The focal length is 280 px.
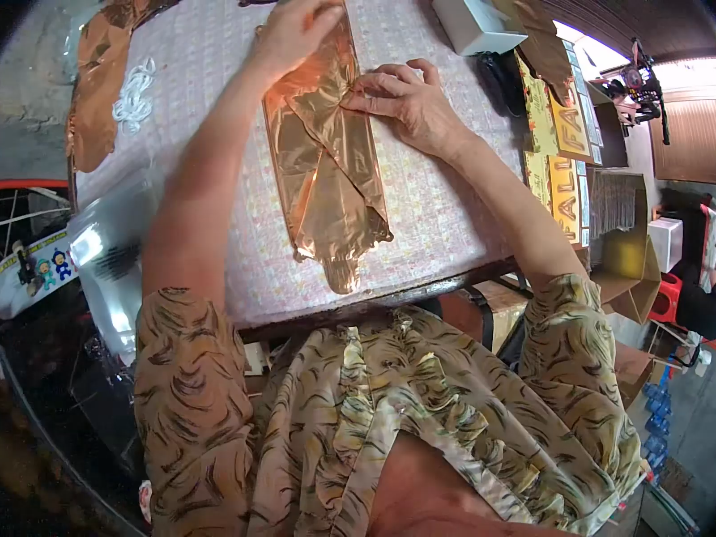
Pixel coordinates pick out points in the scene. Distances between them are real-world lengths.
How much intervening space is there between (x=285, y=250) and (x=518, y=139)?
37.4cm

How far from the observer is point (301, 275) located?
342mm

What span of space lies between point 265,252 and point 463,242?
26.1 centimetres

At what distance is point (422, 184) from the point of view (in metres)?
0.340

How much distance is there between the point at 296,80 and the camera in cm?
30.4

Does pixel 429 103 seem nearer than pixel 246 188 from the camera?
Yes

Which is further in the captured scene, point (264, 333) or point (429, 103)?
point (264, 333)

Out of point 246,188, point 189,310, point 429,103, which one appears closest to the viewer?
point 189,310

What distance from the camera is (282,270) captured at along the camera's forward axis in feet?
1.111

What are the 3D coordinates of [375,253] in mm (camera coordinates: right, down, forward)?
(22, -19, 351)

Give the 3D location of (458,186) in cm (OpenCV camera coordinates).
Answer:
(13.4, -11.1, 34.3)

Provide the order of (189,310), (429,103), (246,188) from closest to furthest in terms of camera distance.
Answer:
1. (189,310)
2. (429,103)
3. (246,188)

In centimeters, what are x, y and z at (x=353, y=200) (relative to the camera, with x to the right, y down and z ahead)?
(-0.6, -8.4, 33.4)

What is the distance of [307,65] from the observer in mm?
298

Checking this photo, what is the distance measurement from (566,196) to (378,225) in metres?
0.332

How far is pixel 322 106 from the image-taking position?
1.015ft

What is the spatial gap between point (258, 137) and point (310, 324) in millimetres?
249

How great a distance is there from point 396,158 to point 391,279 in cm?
15.5

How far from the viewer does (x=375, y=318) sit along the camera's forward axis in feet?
1.159

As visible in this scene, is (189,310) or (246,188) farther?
(246,188)

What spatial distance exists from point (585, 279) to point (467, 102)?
0.285 meters

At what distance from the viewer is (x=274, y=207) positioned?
324 millimetres

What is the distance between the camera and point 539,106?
294 millimetres
